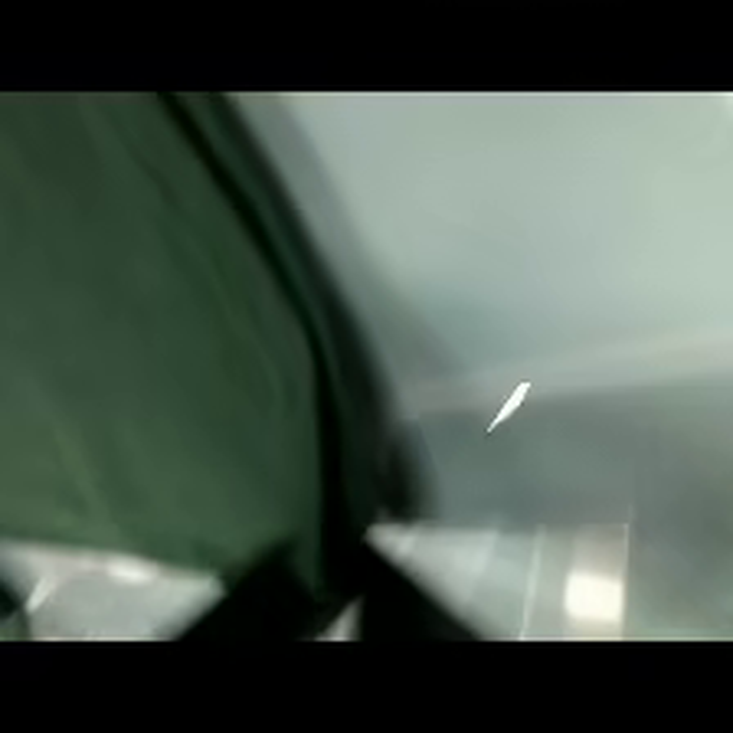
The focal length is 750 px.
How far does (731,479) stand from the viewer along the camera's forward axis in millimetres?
122
